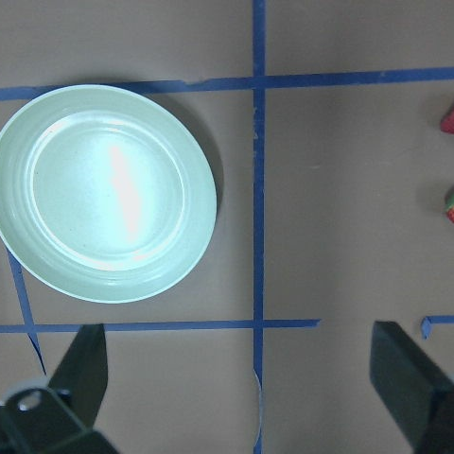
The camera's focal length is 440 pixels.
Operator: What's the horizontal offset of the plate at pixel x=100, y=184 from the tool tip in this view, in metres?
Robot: About 0.110 m to the left.
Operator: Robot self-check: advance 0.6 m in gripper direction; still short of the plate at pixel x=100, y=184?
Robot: No.
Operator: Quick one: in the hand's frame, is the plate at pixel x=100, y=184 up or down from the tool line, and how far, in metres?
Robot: Approximately 0.026 m up.
